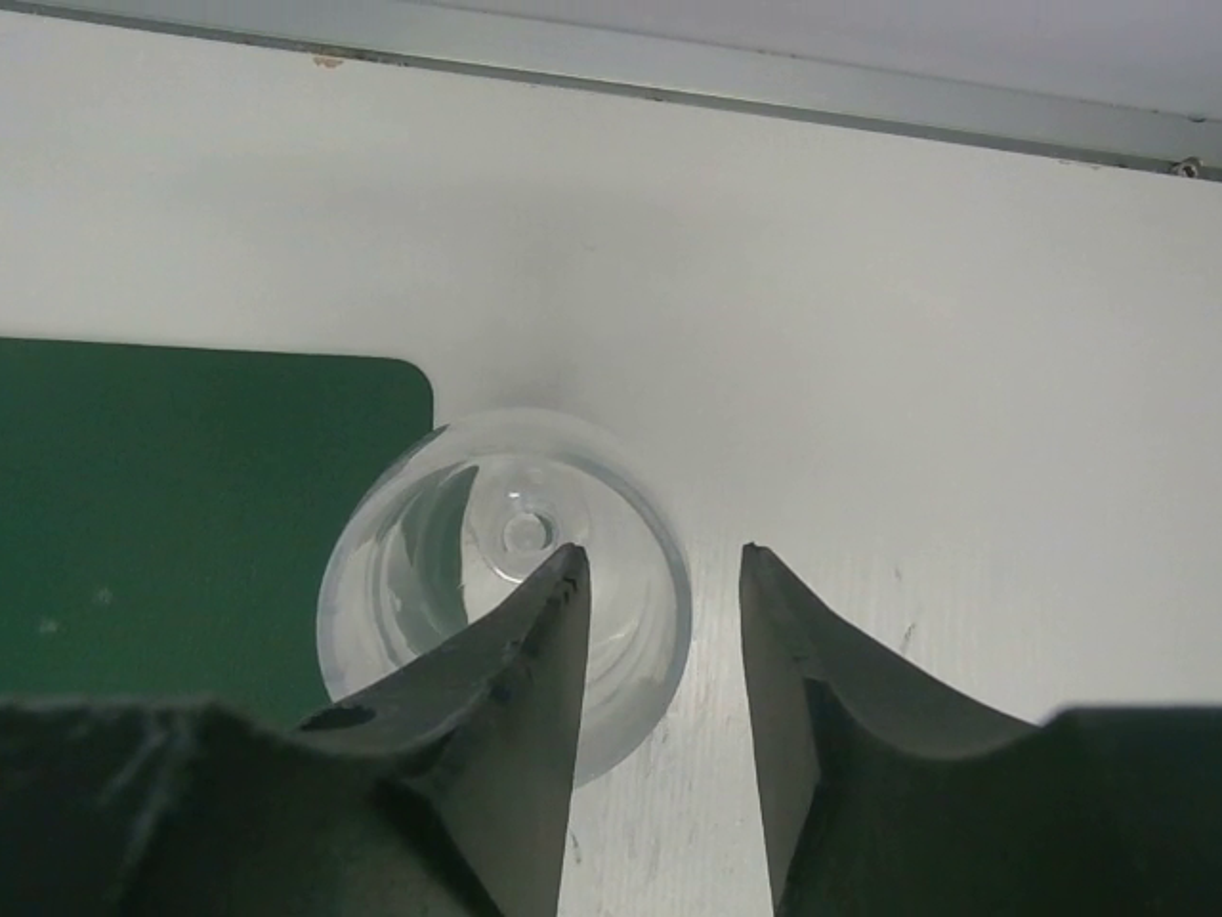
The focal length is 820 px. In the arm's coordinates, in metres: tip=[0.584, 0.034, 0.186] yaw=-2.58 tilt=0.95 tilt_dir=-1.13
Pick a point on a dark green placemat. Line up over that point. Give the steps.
Dark green placemat: at (111, 486)
Where the gripper would land: (586, 527)
Offset right in the picture ≈ -0.164 m
Offset up in the picture ≈ 0.014 m
Picture right, in the arm's axes = (cos(yaw), sin(yaw)) = (cos(-2.58), sin(-2.58)) = (-0.846, -0.533)
Picture up, in the arm's axes = (-sin(yaw), cos(yaw)) = (0.533, -0.846)
Move = offset right · picture right + offset up · picture up = -0.164 · (-0.846, -0.533) + 0.014 · (0.533, -0.846) = (0.146, 0.076) m
New position = tip + move = (0.584, 0.034) + (0.146, 0.076) = (0.730, 0.110) m
Length of the move = √(0.146² + 0.076²) = 0.165 m
Lined up to begin with (within 0.02 m)? 0.165 ≥ 0.02, so no
